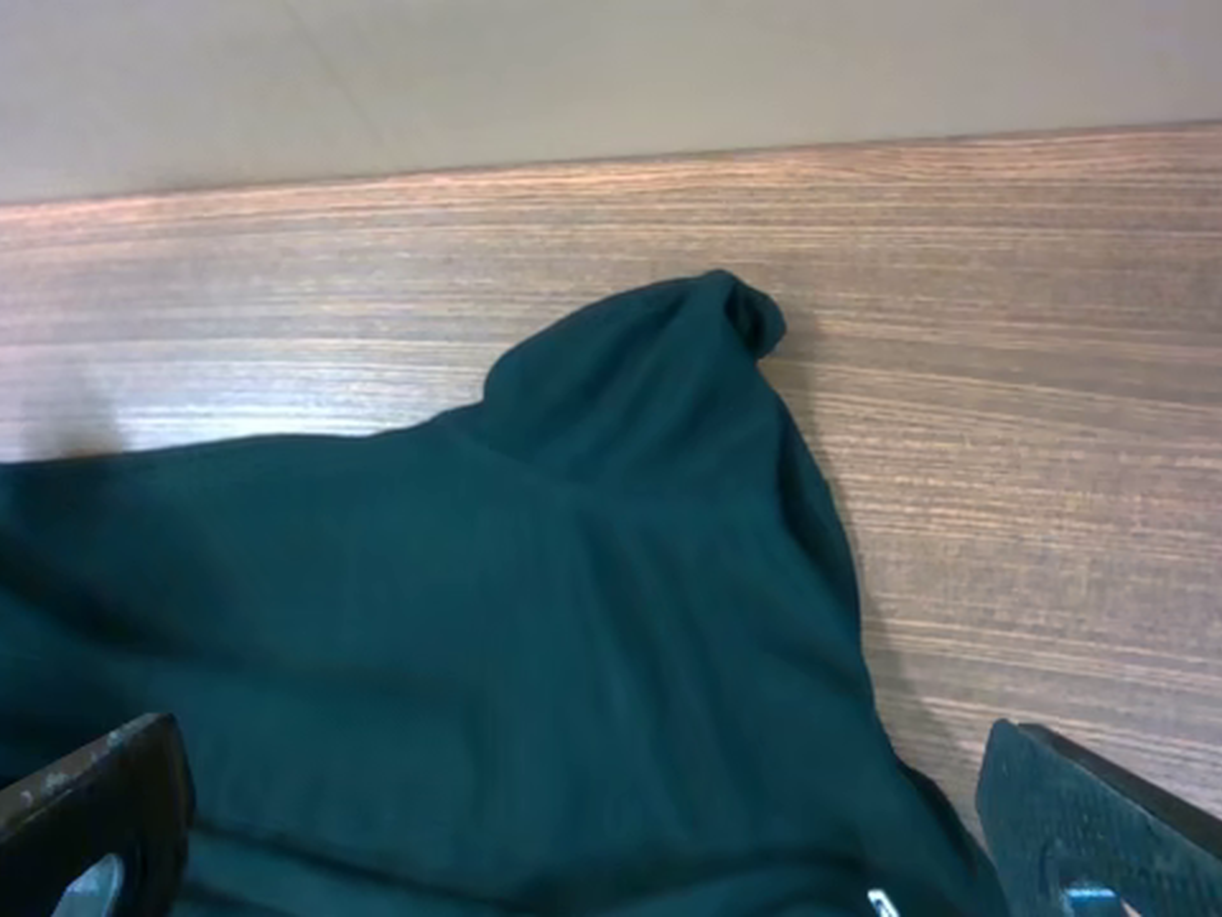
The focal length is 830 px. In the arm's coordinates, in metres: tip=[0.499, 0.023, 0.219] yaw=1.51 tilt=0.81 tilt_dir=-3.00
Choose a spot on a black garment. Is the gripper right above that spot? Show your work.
Black garment: at (484, 625)
Spot straight below the gripper: (734, 763)
Error right in the image ≈ -0.101 m
Error up in the image ≈ 0.053 m
Image right, in the arm's axes = (cos(yaw), sin(yaw)) = (cos(1.51), sin(1.51)) = (0.061, 0.998)
Image up, in the arm's axes = (-sin(yaw), cos(yaw)) = (-0.998, 0.061)
Move = error right × image right + error up × image up = -0.101 × (0.061, 0.998) + 0.053 × (-0.998, 0.061) = (-0.059, -0.098) m
New position = tip + move = (0.499, 0.023) + (-0.059, -0.098) = (0.440, -0.075) m
Length of the move = √((-0.059)² + (-0.098)²) = 0.114 m
Lined up (within 0.02 m)? 0.114 ≥ 0.02, so no
